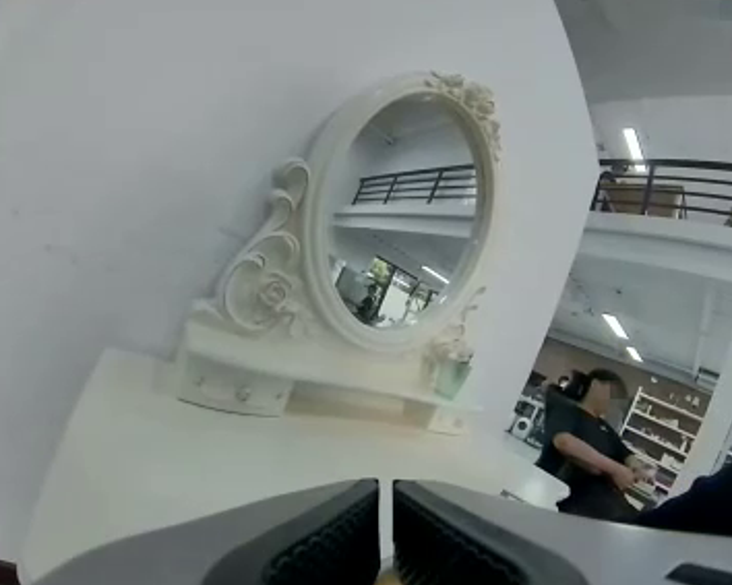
Query: Where along the depth axis is the surface at (209, 393), counting from the camera? Tell me briefly.
Result: The depth of the surface at (209, 393) is 41.7 cm.
Query: Verify: the surface at (402, 397) has smaller depth from the camera than the surface at (608, 391).
Result: yep
Query: I need the depth offset of the surface at (354, 251) relative to the surface at (189, 251), please. Use a full sentence.
Result: The additional distance from the camera to the surface at (354, 251), beyond the surface at (189, 251), is 15.8 cm.
Query: Range to the surface at (447, 356)? Use a full sentence.
Result: The camera sees the surface at (447, 356) at a depth of 73.5 cm.
Query: Give the depth of the surface at (340, 91) relative to the camera. Tell me briefly.
Result: The depth of the surface at (340, 91) is 57.5 cm.
Query: What's the spatial distance between the surface at (209, 393) and the surface at (340, 91)? Use a full sentence.
Result: The surface at (340, 91) lies at a distance from the surface at (209, 393) of about 58.9 cm.
